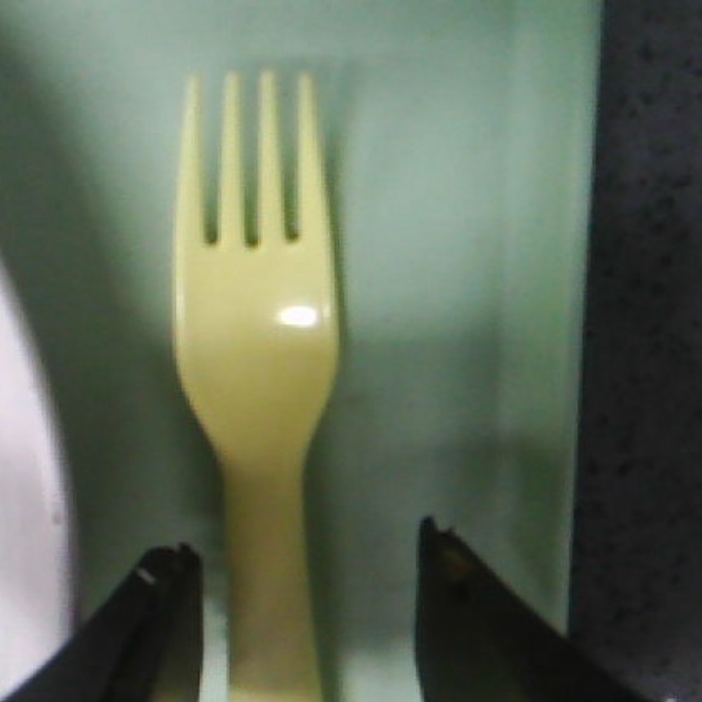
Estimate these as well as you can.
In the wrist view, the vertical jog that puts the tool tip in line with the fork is 34 mm up.
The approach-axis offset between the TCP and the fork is 26 mm.
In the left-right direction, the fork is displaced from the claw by 9 mm left.
